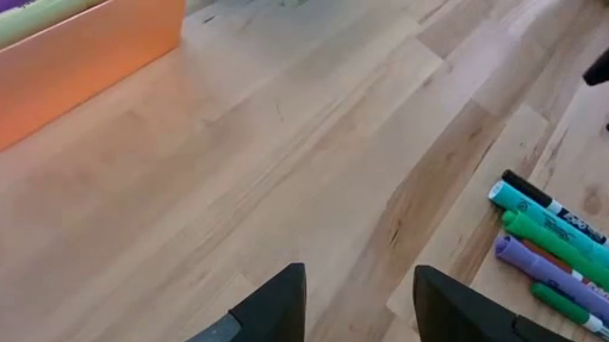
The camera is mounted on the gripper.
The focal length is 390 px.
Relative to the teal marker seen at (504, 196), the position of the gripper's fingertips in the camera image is lower.
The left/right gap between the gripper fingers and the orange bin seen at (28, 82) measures 18 cm to the left.
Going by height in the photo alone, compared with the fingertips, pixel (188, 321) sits lower.
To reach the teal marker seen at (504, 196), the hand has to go right.
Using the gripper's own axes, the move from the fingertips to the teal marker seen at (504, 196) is 13 cm to the right, 4 cm down and 21 cm forward.
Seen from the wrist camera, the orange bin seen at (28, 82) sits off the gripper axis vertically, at 5 cm up.
